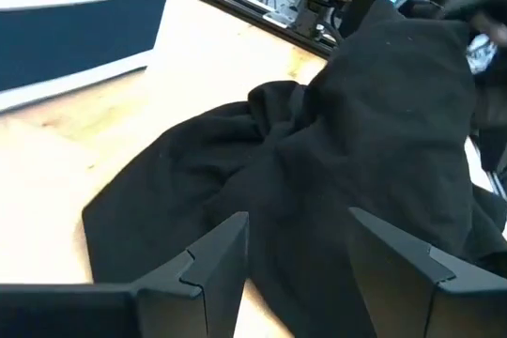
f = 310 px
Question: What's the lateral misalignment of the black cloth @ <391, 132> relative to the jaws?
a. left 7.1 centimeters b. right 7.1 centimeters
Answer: b.

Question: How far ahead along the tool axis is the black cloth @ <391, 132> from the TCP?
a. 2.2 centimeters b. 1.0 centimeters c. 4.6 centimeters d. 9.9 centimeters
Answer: d.

